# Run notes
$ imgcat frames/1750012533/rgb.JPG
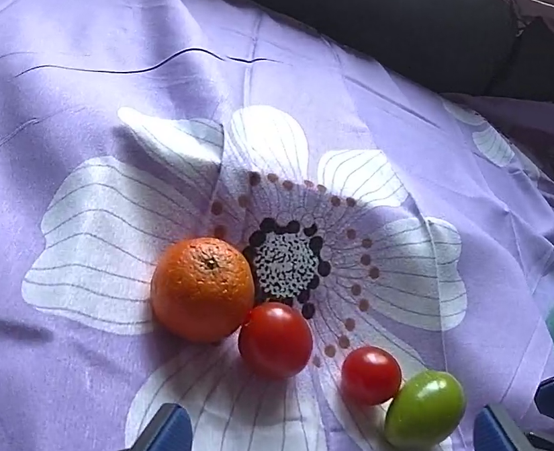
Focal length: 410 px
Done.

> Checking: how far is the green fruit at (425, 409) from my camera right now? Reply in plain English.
I'd estimate 157 mm.
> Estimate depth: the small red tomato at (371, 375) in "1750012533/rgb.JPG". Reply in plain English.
Approximately 168 mm.
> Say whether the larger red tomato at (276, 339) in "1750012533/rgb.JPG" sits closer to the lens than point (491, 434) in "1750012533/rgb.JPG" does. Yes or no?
no
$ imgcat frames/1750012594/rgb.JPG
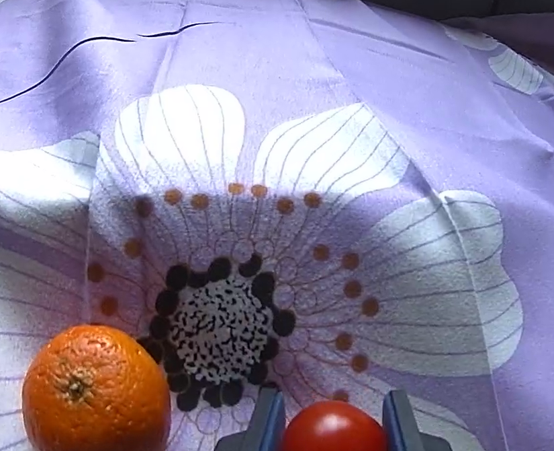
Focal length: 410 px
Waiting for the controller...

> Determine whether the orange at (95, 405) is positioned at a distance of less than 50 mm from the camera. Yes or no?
no
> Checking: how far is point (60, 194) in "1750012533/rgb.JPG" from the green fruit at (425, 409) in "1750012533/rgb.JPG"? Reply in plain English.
181 mm
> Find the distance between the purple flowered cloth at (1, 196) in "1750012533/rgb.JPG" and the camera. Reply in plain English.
The purple flowered cloth at (1, 196) in "1750012533/rgb.JPG" sits about 155 mm away.
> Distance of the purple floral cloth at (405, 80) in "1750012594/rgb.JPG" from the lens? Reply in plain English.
Somewhere near 270 mm.
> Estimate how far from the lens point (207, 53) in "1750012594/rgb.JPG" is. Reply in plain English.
I'd say 230 mm.
